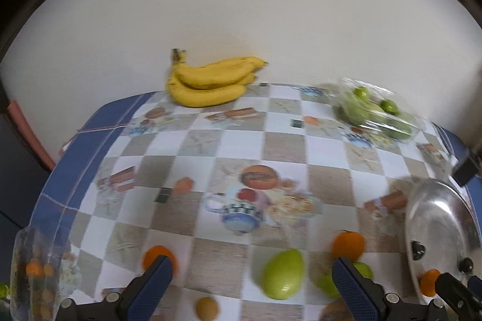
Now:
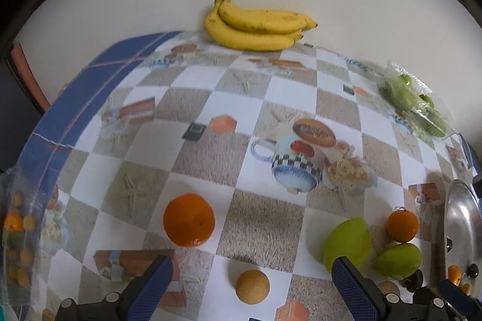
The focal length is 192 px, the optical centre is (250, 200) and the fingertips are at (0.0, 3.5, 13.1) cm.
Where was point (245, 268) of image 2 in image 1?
[204, 296]
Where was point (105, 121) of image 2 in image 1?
[100, 188]
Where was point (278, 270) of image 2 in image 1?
[228, 297]
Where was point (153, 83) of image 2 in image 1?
[133, 153]
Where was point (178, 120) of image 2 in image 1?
[151, 185]
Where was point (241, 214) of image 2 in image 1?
[199, 256]
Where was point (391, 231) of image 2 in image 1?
[336, 252]
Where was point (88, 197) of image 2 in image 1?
[93, 250]
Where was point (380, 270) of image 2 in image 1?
[324, 291]
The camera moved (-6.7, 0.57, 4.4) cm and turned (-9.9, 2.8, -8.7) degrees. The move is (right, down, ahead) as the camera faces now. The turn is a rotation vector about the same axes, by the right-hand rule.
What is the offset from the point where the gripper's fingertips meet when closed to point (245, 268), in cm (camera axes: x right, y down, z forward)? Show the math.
In image 1: (204, 296)
Lens distortion: too large to triangulate
Depth by eye ≈ 14.9 cm
Right of the camera ≈ -0.4 cm
Down from the camera ≈ 5.5 cm
Offset = (right, down, depth) − fingertips = (-0.4, 5.5, 14.9) − (0.0, 3.5, 13.1) = (-0.4, 2.0, 1.8) cm
Would closing now pinch that exact spot? no
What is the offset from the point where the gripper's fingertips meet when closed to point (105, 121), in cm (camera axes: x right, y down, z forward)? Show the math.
In image 1: (100, 188)
Lens distortion: too large to triangulate
Depth by eye ≈ 19.4 cm
Right of the camera ≈ -20.3 cm
Down from the camera ≈ -11.1 cm
Offset = (right, down, depth) − fingertips = (-20.3, -11.1, 19.4) − (0.0, 3.5, 13.1) = (-20.3, -14.6, 6.3) cm
Would closing now pinch that exact spot? no
